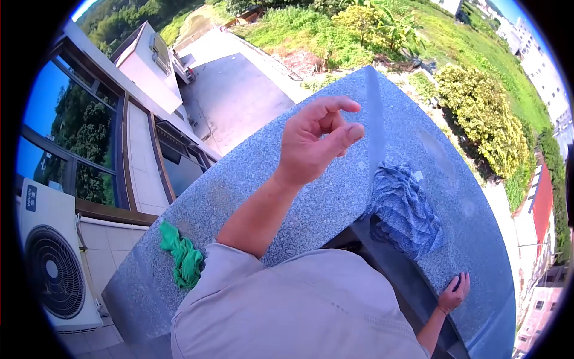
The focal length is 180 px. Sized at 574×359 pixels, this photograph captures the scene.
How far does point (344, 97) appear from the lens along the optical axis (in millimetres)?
188

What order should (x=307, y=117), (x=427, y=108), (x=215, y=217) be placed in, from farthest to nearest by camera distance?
(x=427, y=108)
(x=215, y=217)
(x=307, y=117)

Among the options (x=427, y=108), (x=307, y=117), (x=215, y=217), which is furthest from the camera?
(x=427, y=108)

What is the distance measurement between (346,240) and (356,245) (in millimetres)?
94

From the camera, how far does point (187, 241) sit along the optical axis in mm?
513

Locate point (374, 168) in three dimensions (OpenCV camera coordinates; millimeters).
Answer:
(228, -56, 511)

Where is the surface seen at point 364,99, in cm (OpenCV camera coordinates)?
(23.3, -30.6, 56.1)

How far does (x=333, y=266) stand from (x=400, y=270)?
1082mm

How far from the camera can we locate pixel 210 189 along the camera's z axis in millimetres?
554

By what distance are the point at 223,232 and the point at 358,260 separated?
0.319 metres

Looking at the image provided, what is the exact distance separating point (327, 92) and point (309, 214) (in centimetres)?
42.4

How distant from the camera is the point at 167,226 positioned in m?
0.540

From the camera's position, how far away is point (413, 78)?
6770 mm

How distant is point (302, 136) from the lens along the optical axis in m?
0.210

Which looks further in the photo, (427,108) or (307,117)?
(427,108)

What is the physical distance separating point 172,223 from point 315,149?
1.976 feet

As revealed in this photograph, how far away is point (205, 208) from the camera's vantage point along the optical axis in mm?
541

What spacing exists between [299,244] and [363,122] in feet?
1.405

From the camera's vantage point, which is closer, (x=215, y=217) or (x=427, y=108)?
(x=215, y=217)

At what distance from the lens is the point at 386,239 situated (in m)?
0.532

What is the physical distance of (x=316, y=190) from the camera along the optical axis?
51.8 cm

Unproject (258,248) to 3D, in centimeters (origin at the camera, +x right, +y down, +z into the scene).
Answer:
(-7.7, 12.1, 34.3)
